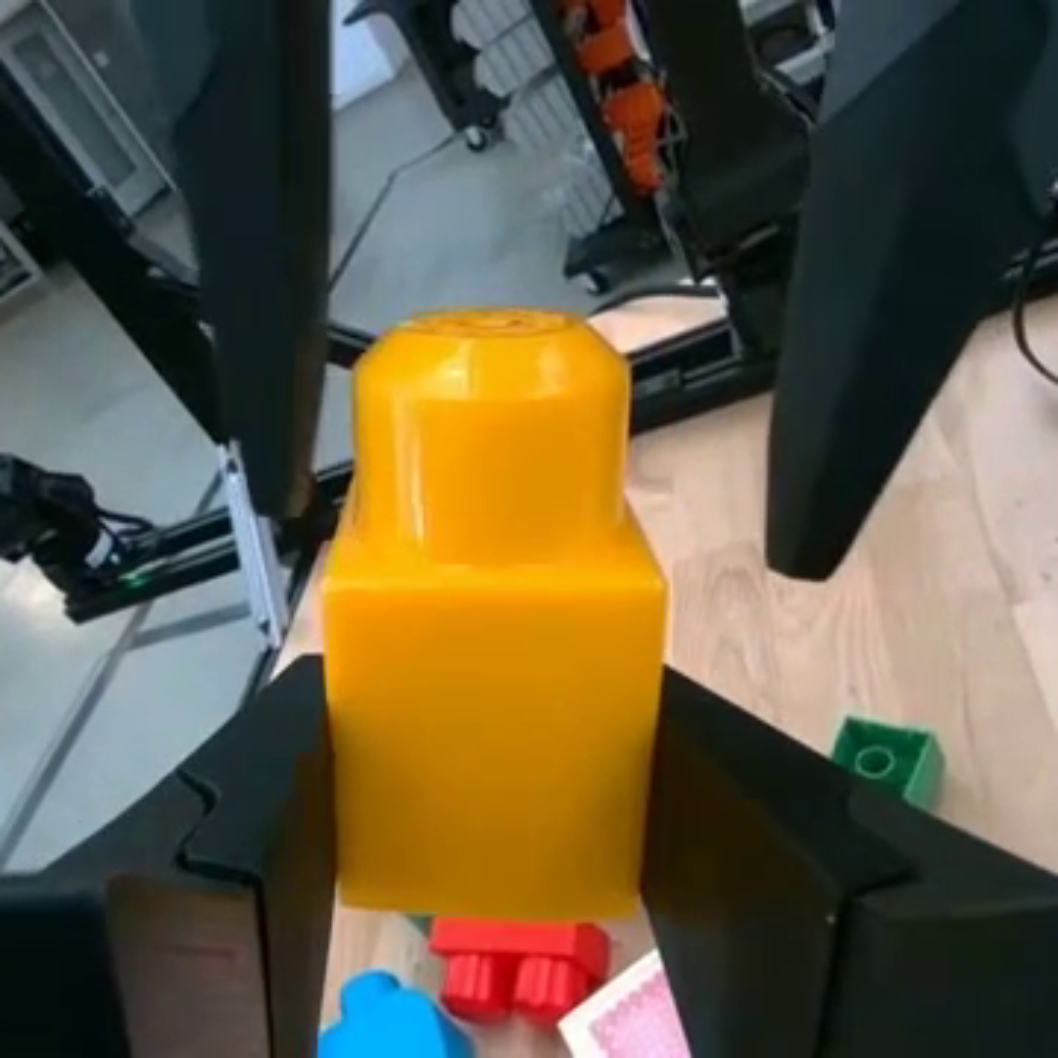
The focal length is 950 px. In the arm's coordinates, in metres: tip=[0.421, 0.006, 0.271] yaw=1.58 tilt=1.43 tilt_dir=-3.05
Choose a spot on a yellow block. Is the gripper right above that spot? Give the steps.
Yellow block: pixel (495, 601)
Spot straight below the gripper: (484, 696)
Error right in the picture ≈ 0.010 m
Error up in the picture ≈ -0.014 m (as if seen from straight overhead; perspective puts the point's pixel above the landing spot)
Picture right, in the arm's axes = (cos(yaw), sin(yaw)) = (cos(1.58), sin(1.58)) = (-0.009, 1.000)
Picture up, in the arm's axes = (-sin(yaw), cos(yaw)) = (-1.000, -0.009)
Move = error right × picture right + error up × picture up = 0.010 × (-0.009, 1.000) + (-0.014) × (-1.000, -0.009) = (0.014, 0.010) m
New position = tip + move = (0.421, 0.006) + (0.014, 0.010) = (0.435, 0.016) m
Length of the move = √(0.014² + 0.010²) = 0.017 m
Lined up (within 0.02 m)? 0.017 < 0.02, so yes
